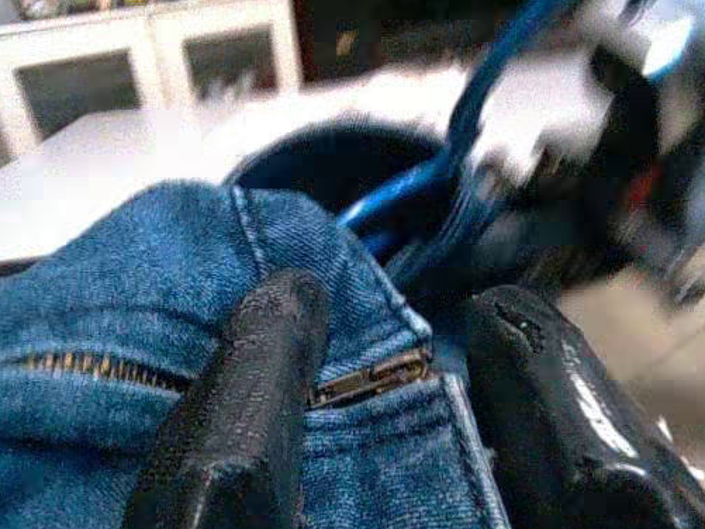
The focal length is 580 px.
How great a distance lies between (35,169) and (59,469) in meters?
0.893

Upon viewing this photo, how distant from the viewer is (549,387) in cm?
6.8

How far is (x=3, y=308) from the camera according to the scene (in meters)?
0.098

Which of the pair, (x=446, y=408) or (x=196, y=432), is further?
(x=446, y=408)

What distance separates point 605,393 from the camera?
0.065 m

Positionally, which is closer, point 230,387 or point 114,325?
point 230,387

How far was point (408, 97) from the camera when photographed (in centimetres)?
78.7

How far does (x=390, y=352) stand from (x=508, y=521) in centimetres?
4.0

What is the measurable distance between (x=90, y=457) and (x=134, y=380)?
13 millimetres

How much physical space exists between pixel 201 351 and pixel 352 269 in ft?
0.104

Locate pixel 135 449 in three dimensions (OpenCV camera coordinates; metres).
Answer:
(-0.034, 0.029, 0.089)

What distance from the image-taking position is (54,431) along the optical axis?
8.6cm

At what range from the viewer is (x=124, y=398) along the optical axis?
0.297ft

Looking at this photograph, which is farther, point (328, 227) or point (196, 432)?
point (328, 227)

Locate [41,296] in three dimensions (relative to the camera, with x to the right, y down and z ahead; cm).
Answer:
(-5.4, 0.5, 9.8)

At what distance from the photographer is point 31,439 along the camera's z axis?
3.41 inches

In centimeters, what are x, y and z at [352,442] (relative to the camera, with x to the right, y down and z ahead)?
(0.0, 3.0, 9.7)

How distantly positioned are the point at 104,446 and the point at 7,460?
0.046 feet

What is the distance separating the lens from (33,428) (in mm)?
86

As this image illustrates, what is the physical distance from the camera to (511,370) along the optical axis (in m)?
0.077

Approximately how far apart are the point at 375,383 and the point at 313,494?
22 millimetres
